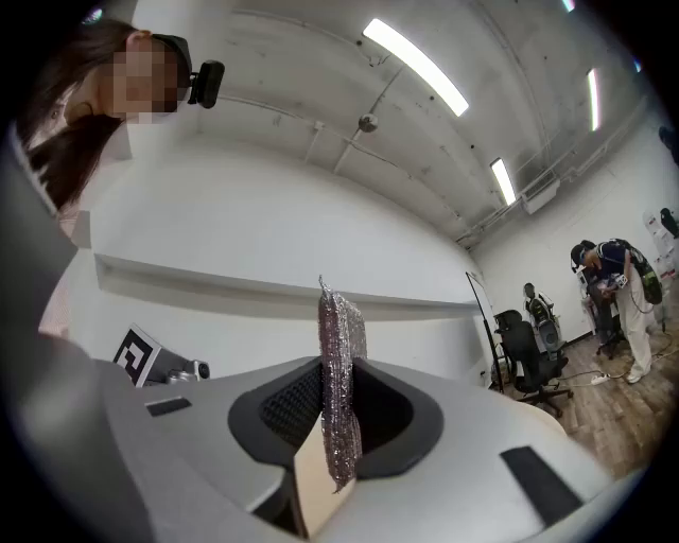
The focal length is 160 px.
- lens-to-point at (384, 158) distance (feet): 6
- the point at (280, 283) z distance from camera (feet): 3
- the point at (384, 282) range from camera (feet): 4
